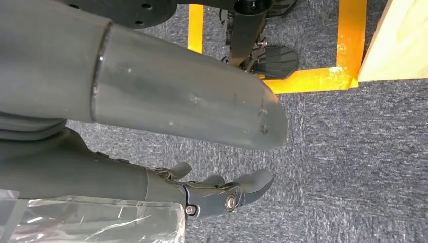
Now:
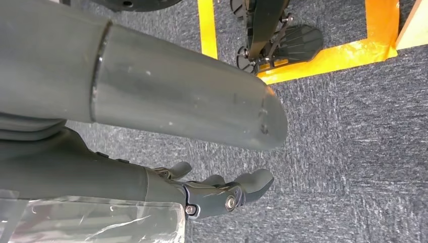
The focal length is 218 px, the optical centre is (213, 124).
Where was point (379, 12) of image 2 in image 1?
[348, 45]
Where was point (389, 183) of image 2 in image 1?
[338, 199]
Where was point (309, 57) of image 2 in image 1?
[284, 76]
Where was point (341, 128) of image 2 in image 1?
[304, 145]
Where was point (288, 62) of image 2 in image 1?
[265, 77]
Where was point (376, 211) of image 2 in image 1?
[324, 223]
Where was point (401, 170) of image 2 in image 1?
[349, 188]
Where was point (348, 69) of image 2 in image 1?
[316, 92]
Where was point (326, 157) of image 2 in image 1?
[288, 169]
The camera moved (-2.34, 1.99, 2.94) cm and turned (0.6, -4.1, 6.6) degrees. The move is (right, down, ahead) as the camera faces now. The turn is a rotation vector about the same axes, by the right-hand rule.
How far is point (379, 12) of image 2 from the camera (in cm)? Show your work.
In image 1: (348, 45)
Lens distortion: small
Without the rotation = (348, 45) rotated by (-0.6, 4.1, -6.6) degrees = (359, 27)
Shift in x = 359 − 379 = -20 px
Pixels from centre = 359 − 213 = 146 px
Depth = (focal length × move right − pixels from centre × move ahead) / shift = (218 × (-2.34) − 146 × 2.94) / (-20) = (-510.12 − 429.24) / (-20) = -939.36 / (-20) = 47.0 cm
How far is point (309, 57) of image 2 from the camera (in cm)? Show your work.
In image 1: (284, 76)
Lens distortion: small
Without the rotation = (284, 76) rotated by (-0.6, 4.1, -6.6) degrees = (295, 68)
Shift in x = 295 − 309 = -14 px
Pixels from centre = 295 − 213 = 82 px
Depth = (focal length × move right − pixels from centre × move ahead) / shift = (218 × (-2.34) − 82 × 2.94) / (-14) = (-510.12 − 241.08) / (-14) = -751.2 / (-14) = 53.7 cm
